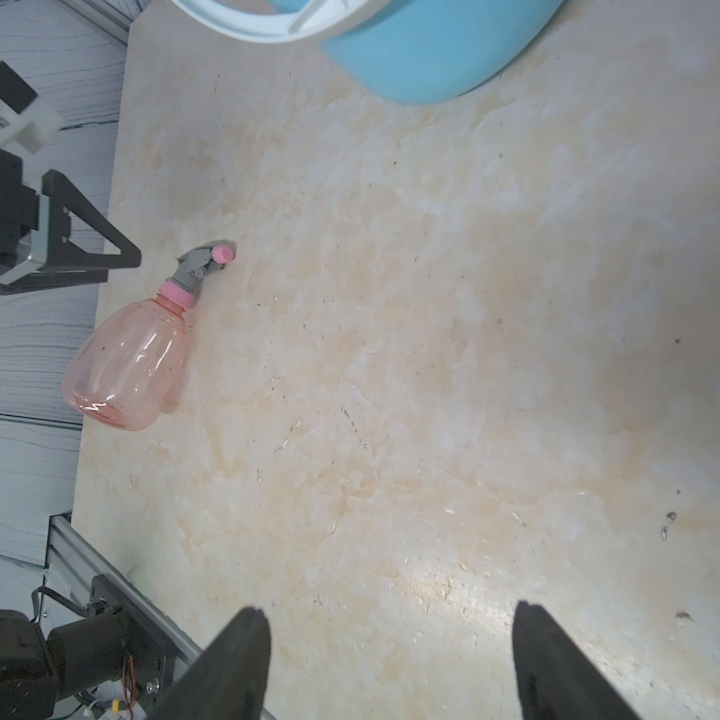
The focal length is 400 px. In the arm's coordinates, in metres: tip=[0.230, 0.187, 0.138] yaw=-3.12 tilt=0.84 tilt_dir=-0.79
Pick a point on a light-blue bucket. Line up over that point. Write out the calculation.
Light-blue bucket: at (425, 48)
Where the gripper would land: (552, 523)
Gap right in the picture ≈ -0.035 m
Gap up in the picture ≈ 0.208 m
Picture right, in the arm's axes = (cos(yaw), sin(yaw)) = (cos(-3.12), sin(-3.12)) = (-1.000, -0.022)
Picture up, in the arm's axes = (-sin(yaw), cos(yaw)) = (0.022, -1.000)
Move = gap right · picture right + gap up · picture up = -0.035 · (-1.000, -0.022) + 0.208 · (0.022, -1.000) = (0.040, -0.207) m
Target = tip + move = (0.230, 0.187) + (0.040, -0.207) = (0.270, -0.020) m
Distance to move = √(0.040² + (-0.207)²) = 0.211 m
Lined up before the move (within 0.02 m)? 0.211 ≥ 0.02, so no
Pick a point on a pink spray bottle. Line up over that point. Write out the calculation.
Pink spray bottle: at (125, 371)
Where the gripper would land: (552, 523)
Gap right in the picture ≈ -0.356 m
Gap up in the picture ≈ 0.089 m
Picture right, in the arm's axes = (cos(yaw), sin(yaw)) = (cos(-3.12), sin(-3.12)) = (-1.000, -0.022)
Picture up, in the arm's axes = (-sin(yaw), cos(yaw)) = (0.022, -1.000)
Move = gap right · picture right + gap up · picture up = -0.356 · (-1.000, -0.022) + 0.089 · (0.022, -1.000) = (0.358, -0.081) m
Target = tip + move = (0.230, 0.187) + (0.358, -0.081) = (0.588, 0.106) m
Distance to move = √(0.358² + (-0.081)²) = 0.367 m
Lined up before the move (within 0.02 m)? 0.367 ≥ 0.02, so no
